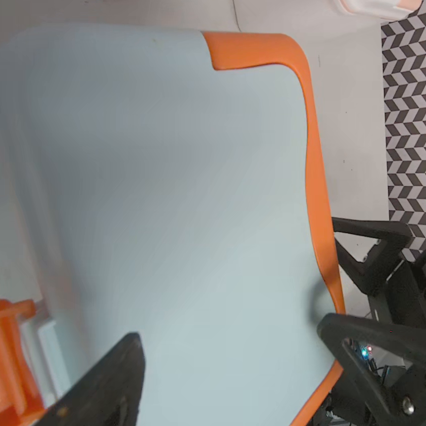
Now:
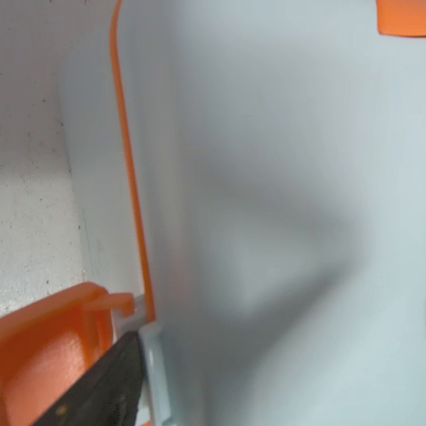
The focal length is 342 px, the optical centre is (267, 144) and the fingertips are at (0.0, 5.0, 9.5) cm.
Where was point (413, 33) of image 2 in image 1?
[250, 64]
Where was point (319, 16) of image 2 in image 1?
[152, 67]
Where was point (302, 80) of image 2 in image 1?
[142, 116]
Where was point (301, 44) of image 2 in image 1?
[138, 89]
